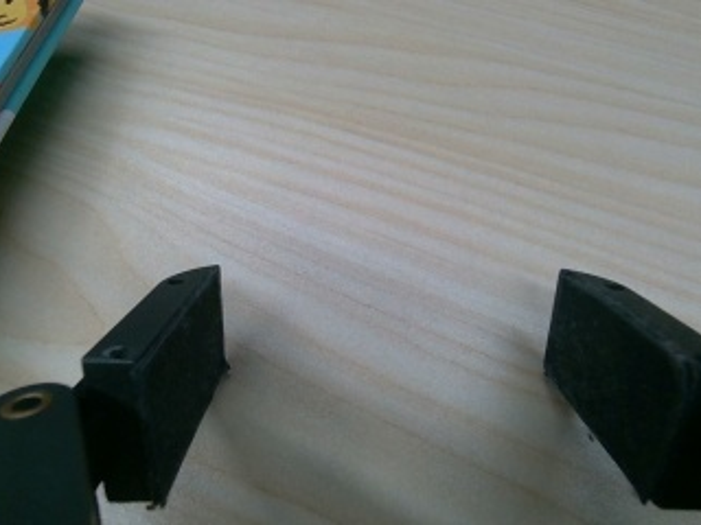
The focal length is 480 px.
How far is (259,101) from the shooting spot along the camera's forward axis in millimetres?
145

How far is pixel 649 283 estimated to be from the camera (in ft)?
0.379

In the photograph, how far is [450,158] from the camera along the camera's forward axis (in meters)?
0.134

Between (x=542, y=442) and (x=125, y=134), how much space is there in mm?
134

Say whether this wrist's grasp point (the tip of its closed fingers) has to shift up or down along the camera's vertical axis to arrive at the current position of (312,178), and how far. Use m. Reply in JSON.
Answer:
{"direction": "up", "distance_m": 0.029}

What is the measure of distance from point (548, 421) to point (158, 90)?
0.462 feet

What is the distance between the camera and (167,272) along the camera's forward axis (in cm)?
11.4

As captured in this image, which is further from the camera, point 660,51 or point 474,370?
point 660,51

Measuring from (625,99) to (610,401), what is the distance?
0.112m

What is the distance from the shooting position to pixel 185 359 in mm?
72

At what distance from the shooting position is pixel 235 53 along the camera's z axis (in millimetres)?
156

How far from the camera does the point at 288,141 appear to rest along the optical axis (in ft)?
0.448

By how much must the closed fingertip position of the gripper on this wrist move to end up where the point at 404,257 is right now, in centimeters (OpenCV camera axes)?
(0.7, -0.8, 0.6)

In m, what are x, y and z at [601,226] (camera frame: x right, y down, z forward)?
(0.064, -0.009, 0.124)

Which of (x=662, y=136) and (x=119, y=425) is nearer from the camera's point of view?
(x=119, y=425)

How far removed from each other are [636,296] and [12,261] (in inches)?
5.33

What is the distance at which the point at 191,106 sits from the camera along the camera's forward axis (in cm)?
14.3

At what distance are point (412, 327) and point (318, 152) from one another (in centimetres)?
5.8

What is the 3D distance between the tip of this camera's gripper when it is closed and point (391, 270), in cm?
0.7

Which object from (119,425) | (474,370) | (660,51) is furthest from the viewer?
(660,51)

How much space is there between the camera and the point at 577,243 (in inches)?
4.75

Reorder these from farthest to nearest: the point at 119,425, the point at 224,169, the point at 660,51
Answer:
1. the point at 660,51
2. the point at 224,169
3. the point at 119,425

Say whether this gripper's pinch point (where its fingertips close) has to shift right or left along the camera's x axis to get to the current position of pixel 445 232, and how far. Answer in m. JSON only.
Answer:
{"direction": "right", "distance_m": 0.018}

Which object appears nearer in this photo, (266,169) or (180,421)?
(180,421)

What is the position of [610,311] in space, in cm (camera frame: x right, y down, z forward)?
(3.9, 0.8, 7.3)

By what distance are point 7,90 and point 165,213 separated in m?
0.044

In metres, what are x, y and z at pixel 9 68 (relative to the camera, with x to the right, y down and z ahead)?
(-0.080, -0.045, 0.109)
